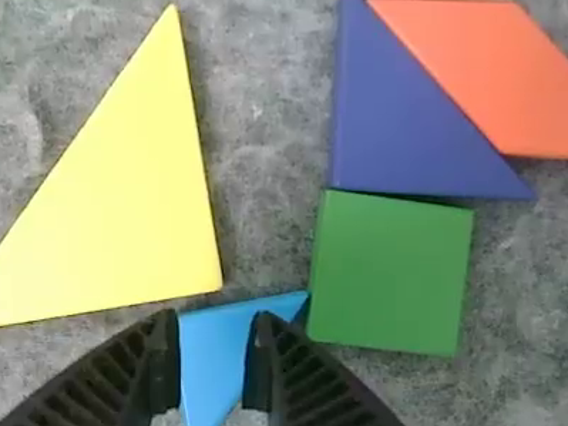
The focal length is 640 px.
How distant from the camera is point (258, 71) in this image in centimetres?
16.0

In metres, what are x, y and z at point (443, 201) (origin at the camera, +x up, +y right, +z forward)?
(0.003, 0.039, 0.163)

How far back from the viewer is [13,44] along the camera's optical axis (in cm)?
15.7

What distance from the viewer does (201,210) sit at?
152mm

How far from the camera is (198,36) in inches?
6.28

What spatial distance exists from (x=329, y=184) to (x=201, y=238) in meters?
0.033

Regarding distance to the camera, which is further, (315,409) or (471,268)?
(471,268)

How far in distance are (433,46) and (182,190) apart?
6.7 centimetres

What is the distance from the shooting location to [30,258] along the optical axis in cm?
15.0

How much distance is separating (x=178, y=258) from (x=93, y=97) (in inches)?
1.82

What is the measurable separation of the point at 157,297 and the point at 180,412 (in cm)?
2.8

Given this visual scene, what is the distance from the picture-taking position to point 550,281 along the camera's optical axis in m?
0.163

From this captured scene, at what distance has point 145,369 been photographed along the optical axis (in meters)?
0.108

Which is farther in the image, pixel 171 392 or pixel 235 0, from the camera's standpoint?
pixel 235 0

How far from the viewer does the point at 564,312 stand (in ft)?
0.535

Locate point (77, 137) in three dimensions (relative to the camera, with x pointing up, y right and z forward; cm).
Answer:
(1.8, -5.0, 15.1)

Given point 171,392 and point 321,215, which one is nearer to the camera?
point 171,392

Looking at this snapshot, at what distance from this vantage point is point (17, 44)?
0.517 ft

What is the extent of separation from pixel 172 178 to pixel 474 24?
0.259 feet

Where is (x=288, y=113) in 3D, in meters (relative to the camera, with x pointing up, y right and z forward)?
(0.025, 0.001, 0.160)

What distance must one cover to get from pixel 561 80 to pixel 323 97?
0.178 ft
